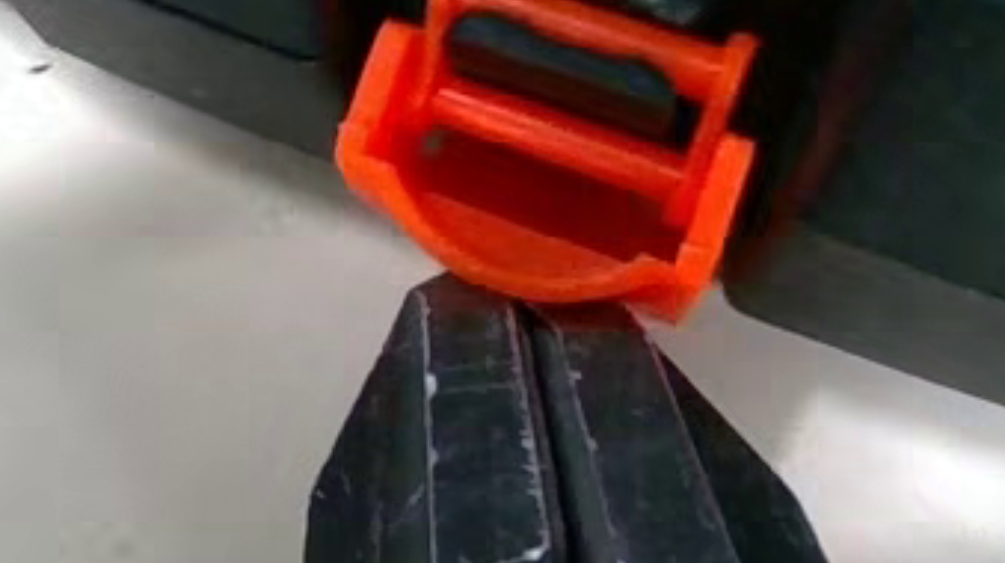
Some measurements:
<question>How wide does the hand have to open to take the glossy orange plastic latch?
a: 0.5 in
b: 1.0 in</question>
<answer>b: 1.0 in</answer>
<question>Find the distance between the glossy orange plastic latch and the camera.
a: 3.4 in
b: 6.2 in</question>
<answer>a: 3.4 in</answer>
